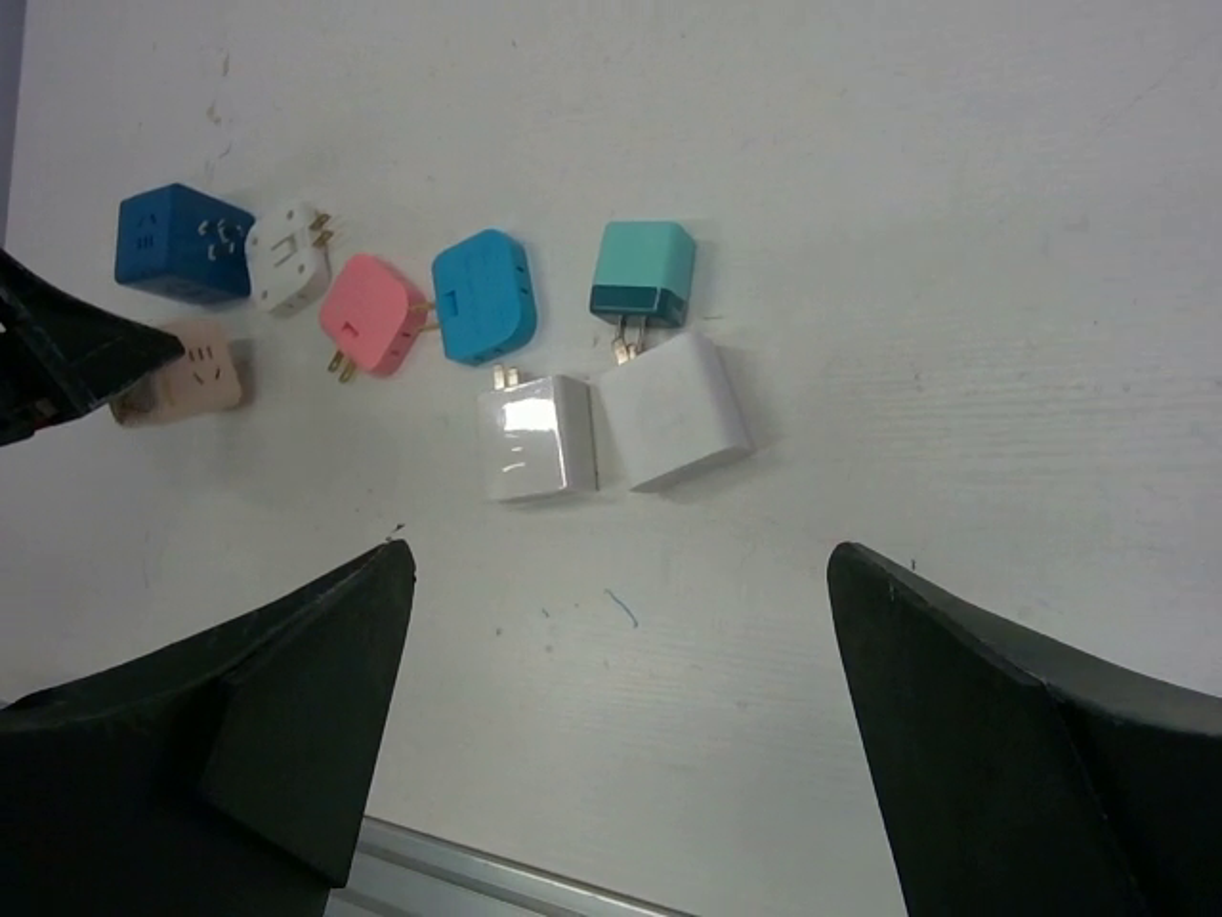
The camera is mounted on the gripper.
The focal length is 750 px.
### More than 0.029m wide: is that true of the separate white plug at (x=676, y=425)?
Yep.

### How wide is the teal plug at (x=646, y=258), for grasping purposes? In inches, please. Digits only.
1.8

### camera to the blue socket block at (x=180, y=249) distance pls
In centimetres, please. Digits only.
46.7

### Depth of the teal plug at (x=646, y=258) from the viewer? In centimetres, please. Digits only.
33.9

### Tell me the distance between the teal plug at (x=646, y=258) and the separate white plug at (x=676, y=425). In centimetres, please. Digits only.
7.9

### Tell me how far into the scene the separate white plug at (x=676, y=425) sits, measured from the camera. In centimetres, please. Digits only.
32.3

